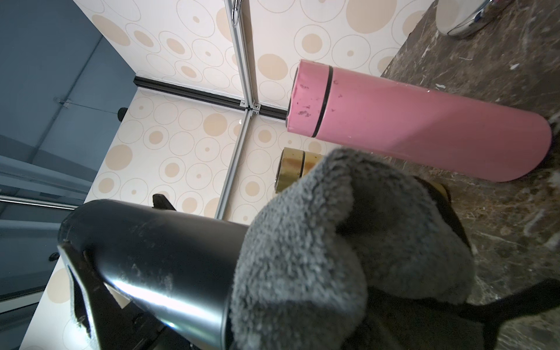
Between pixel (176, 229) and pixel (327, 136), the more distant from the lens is pixel (327, 136).
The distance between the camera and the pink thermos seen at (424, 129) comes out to 0.166 m.
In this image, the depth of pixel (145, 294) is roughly 0.108 m.
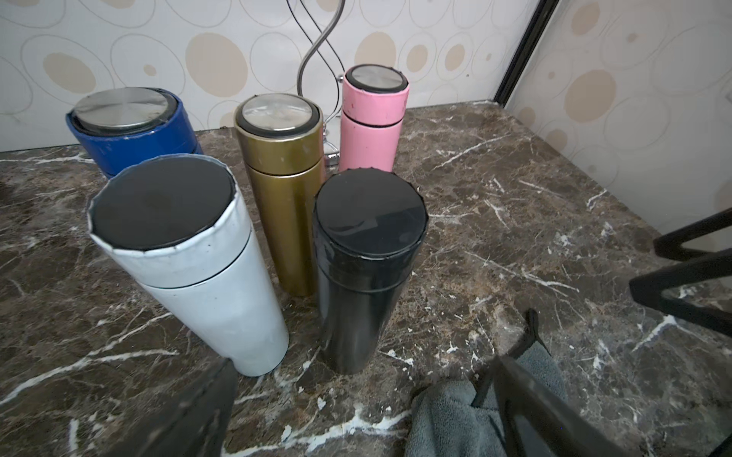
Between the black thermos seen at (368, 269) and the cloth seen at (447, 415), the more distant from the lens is the cloth.
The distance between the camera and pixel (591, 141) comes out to 0.610 m.
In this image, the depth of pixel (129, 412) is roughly 0.246 m.
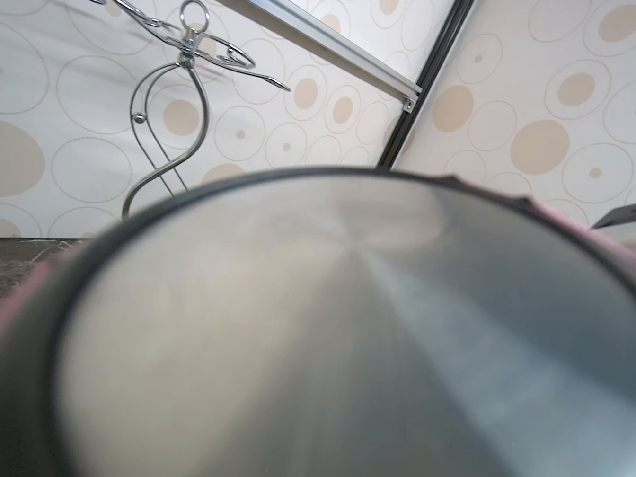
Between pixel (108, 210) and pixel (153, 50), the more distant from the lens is pixel (108, 210).
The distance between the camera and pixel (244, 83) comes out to 0.584 m.
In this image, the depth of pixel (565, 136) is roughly 0.598 m.
